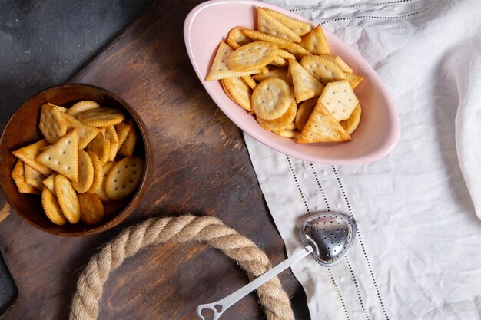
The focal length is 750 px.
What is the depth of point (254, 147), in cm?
65.2
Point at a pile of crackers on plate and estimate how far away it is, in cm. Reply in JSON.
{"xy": [288, 79], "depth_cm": 61.3}
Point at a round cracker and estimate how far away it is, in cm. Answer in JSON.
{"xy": [101, 117], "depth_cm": 60.0}
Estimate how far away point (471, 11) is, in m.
0.629
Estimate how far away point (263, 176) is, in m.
0.655
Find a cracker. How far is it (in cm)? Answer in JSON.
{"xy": [223, 66], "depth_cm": 60.5}
